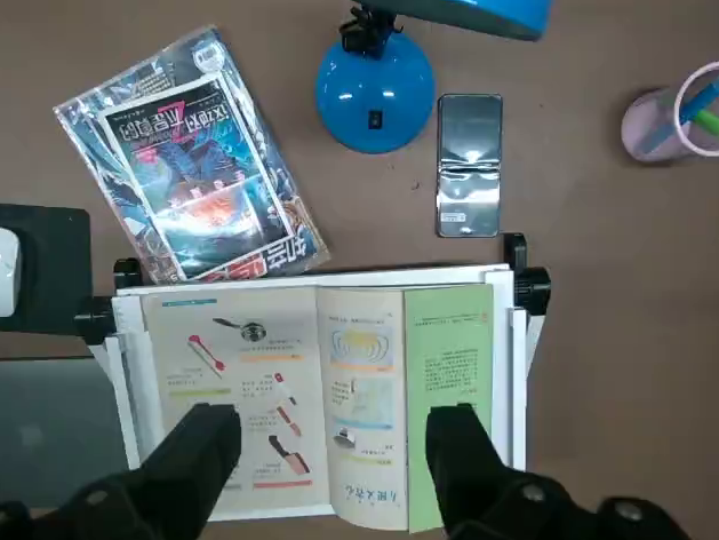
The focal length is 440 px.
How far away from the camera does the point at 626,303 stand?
56.1 cm

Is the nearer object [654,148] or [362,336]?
[362,336]

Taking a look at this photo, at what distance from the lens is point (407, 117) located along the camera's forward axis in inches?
20.48

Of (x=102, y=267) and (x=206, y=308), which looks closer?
(x=206, y=308)

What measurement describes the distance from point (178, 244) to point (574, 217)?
0.478m

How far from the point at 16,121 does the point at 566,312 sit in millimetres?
715

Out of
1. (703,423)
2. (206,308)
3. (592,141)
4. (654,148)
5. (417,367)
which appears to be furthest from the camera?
(703,423)

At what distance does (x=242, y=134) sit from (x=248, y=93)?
0.048 m

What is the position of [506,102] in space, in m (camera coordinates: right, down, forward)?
(0.175, -0.199, 0.524)

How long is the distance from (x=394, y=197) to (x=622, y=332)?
0.344 metres

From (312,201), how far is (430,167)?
0.489 feet

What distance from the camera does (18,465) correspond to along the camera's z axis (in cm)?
59.0

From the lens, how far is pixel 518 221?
0.546 metres

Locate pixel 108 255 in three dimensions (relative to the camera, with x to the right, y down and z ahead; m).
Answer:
(-0.316, -0.018, 0.554)

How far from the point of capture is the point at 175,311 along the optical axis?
1.408ft

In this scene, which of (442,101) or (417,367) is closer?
(417,367)

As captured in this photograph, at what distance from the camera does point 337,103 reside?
520 mm

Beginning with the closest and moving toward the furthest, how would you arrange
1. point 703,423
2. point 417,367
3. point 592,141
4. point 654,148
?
point 417,367 → point 654,148 → point 592,141 → point 703,423

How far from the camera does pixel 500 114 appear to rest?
0.521 metres

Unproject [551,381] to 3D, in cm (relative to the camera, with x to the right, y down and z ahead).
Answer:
(25.3, 14.7, 57.7)

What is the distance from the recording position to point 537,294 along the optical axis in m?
0.422

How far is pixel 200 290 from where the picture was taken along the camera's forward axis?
0.431 m

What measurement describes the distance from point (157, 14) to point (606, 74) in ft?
1.736
